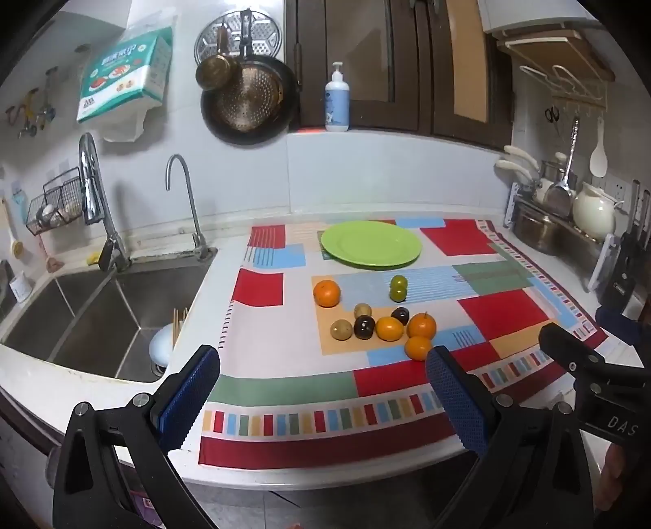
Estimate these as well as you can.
**Question:** dist the blue-white bottle at x=337, y=90 to the lime green plate at x=365, y=243?
Options: 195 mm | 375 mm | 721 mm
**Answer:** 375 mm

**Question:** So how far away from us is the blue-white bottle in this picture?
Options: 843 mm | 466 mm | 258 mm
**Answer:** 466 mm

**Question:** Quick check: the orange fruit at x=326, y=291 wider than 80 mm?
Options: Yes | No
**Answer:** No

